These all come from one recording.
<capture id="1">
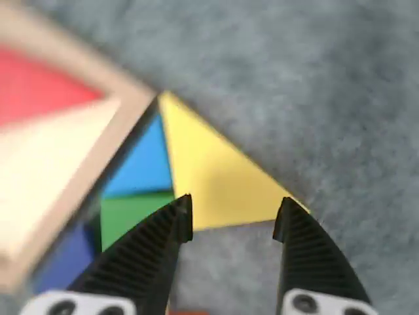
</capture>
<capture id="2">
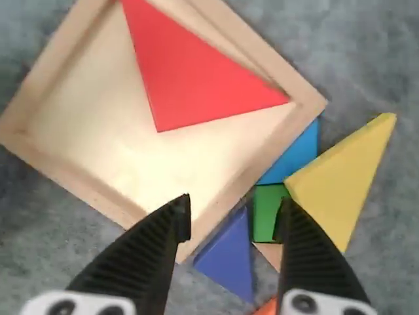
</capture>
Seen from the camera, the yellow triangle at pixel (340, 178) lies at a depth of 15.4 cm.
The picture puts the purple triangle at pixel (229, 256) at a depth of 17.0 cm.
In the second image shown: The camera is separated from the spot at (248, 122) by 15.6 cm.
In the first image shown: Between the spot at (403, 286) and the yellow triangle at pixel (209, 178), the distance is 14.3 cm.
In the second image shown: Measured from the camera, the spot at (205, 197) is 16.8 cm away.
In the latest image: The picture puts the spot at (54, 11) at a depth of 14.0 cm.
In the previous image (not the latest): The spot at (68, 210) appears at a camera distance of 13.5 cm.
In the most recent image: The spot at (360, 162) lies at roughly 15.5 cm from the camera.
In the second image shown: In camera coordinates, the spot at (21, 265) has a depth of 17.6 cm.
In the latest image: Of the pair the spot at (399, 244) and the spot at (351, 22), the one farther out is the spot at (399, 244).
